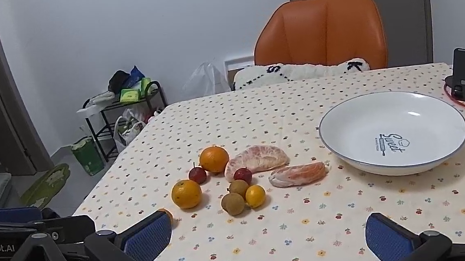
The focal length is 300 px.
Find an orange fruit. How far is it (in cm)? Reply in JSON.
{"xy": [187, 193], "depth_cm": 36.8}
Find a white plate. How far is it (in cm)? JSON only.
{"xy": [385, 132], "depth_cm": 42.7}
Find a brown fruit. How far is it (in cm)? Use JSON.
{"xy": [232, 202], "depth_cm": 34.6}
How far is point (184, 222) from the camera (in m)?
0.361
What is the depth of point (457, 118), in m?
0.363
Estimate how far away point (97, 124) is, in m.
2.150
